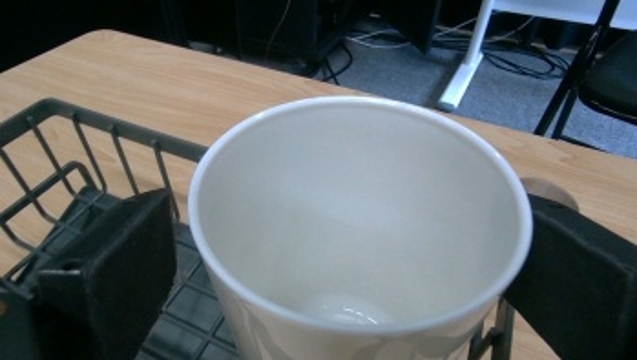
Depth estimate for the cup near 355,212, please. Tell me briefly.
Maybe 14 centimetres.
What's the camera depth reading for the spot at 24,225? Answer in a sentence.
That's 27 centimetres.
how far away is the spot at 595,11 from the cup near 355,212
Tell me briefly.
Best guess: 165 centimetres.
